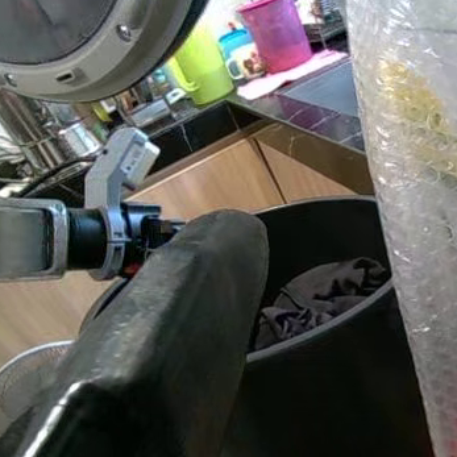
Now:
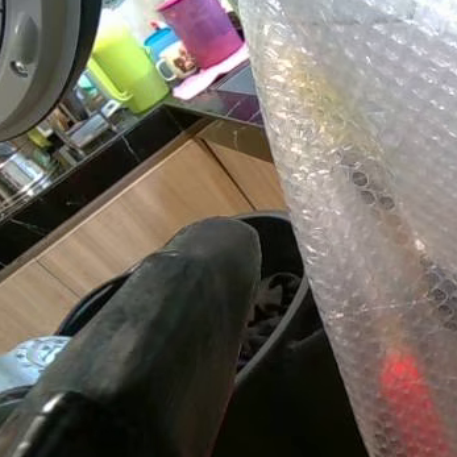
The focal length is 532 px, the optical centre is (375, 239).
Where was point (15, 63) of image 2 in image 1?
[120, 27]
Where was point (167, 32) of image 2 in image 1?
[243, 33]
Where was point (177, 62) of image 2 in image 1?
[246, 63]
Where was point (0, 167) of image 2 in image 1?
[61, 134]
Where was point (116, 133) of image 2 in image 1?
[175, 120]
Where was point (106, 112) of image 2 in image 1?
[169, 99]
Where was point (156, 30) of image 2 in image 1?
[231, 30]
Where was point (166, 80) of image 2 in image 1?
[233, 79]
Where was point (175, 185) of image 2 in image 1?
[221, 180]
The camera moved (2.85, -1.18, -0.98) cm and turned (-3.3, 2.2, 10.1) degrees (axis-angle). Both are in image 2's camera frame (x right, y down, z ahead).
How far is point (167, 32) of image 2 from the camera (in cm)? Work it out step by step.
Match in image 1: (243, 33)
Lens distortion: small
With the camera's turn undone = (243, 33) rotated by (3.3, -2.2, -10.1) degrees = (180, 24)
Disparity in x = 180 - 167 = 13 px
Pixels from centre = 180 - 375 = -195 px
Depth = (focal length * move right - pixels from centre * move ahead) / disparity = (532 * 2.85 - (-195) * (-0.98)) / 13 = (1516.2 - 191.1) / 13 = 1325.1 / 13 = 101.9 cm
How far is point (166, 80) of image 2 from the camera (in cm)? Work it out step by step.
Match in image 1: (233, 79)
Lens distortion: small
With the camera's turn undone = (233, 79) rotated by (3.3, -2.2, -10.1) degrees = (179, 73)
Disparity in x = 179 - 166 = 13 px
Pixels from centre = 179 - 375 = -196 px
Depth = (focal length * move right - pixels from centre * move ahead) / disparity = (532 * 2.85 - (-196) * (-0.98)) / 13 = (1516.2 - 192.08) / 13 = 1324.12 / 13 = 101.9 cm
